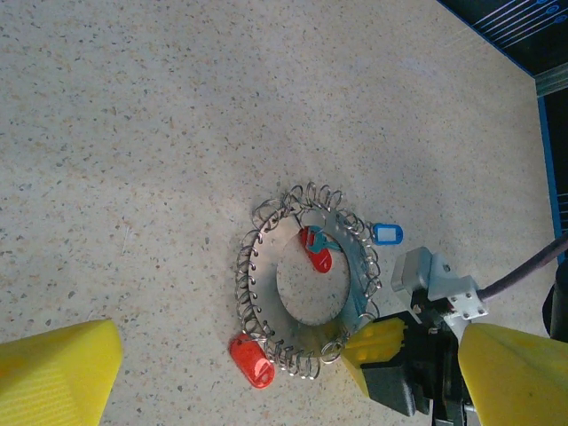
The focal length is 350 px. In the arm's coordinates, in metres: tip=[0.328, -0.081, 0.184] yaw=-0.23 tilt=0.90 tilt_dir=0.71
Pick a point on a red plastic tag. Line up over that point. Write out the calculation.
Red plastic tag: pixel (249, 357)
Going straight down, the gripper lands at: (138, 306)
Gap right in the picture: about 0.084 m
Gap up in the picture: about -0.040 m
Picture right, in the arm's axes = (cos(yaw), sin(yaw)) = (cos(-0.23), sin(-0.23)) = (0.974, -0.228)
Picture up, in the arm's axes = (-sin(yaw), cos(yaw)) = (0.228, 0.974)
Move = gap right * picture right + gap up * picture up = 0.084 * (0.974, -0.228) + (-0.040) * (0.228, 0.974) = (0.073, -0.058) m
New position = tip + move = (0.328, -0.081) + (0.073, -0.058) = (0.401, -0.139) m
Length of the move = sqrt(0.073^2 + (-0.058)^2) = 0.093 m
Already lined up (within 0.02 m)? 0.093 >= 0.02, so no
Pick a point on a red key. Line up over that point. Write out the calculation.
Red key: pixel (322, 259)
Going straight down, the gripper lands at: (138, 306)
Gap right in the picture: about 0.158 m
Gap up in the picture: about 0.038 m
Picture right, in the arm's axes = (cos(yaw), sin(yaw)) = (cos(-0.23), sin(-0.23)) = (0.974, -0.228)
Picture up, in the arm's axes = (-sin(yaw), cos(yaw)) = (0.228, 0.974)
Move = gap right * picture right + gap up * picture up = 0.158 * (0.974, -0.228) + 0.038 * (0.228, 0.974) = (0.163, 0.001) m
New position = tip + move = (0.328, -0.081) + (0.163, 0.001) = (0.491, -0.080) m
Length of the move = sqrt(0.163^2 + 0.001^2) = 0.163 m
Already lined up (within 0.02 m)? 0.163 >= 0.02, so no
